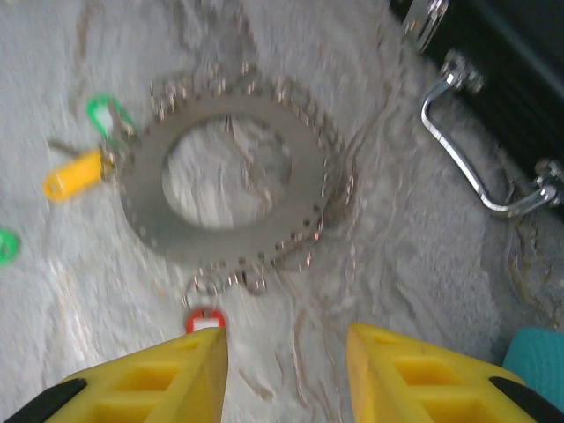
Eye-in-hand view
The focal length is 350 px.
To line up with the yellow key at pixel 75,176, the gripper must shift left.
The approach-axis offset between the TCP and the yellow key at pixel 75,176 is 5.8 inches.
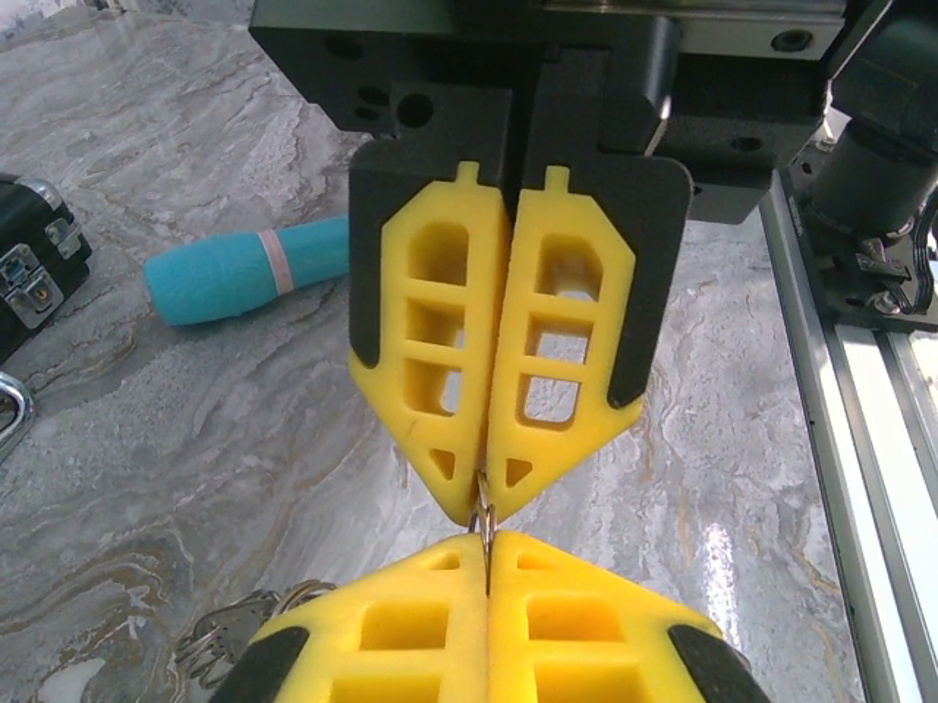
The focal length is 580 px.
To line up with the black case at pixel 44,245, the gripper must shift left.
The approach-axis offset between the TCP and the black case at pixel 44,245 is 9.0 inches.
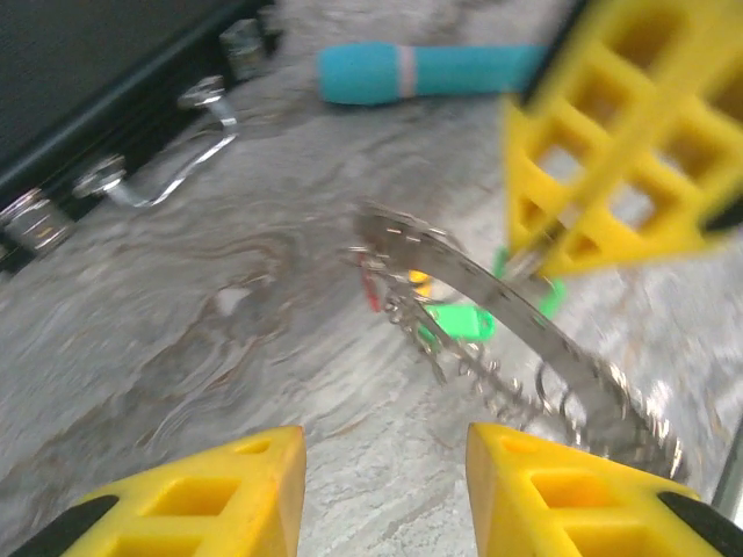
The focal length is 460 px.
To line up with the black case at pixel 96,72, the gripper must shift left.
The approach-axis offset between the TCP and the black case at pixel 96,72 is 10.2 inches.
